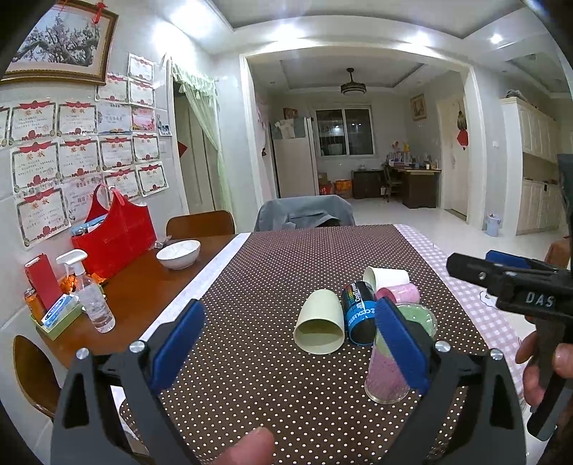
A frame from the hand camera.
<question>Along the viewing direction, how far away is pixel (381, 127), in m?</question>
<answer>4.276 m.</answer>
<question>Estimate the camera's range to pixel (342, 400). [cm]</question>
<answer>23.1 cm.</answer>
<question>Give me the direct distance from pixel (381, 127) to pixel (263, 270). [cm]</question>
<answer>504.0 cm.</answer>
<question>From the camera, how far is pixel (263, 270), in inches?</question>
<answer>24.3 in.</answer>
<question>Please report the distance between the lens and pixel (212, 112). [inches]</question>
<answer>79.6 in.</answer>
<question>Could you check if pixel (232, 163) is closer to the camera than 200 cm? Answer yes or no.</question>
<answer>No.</answer>
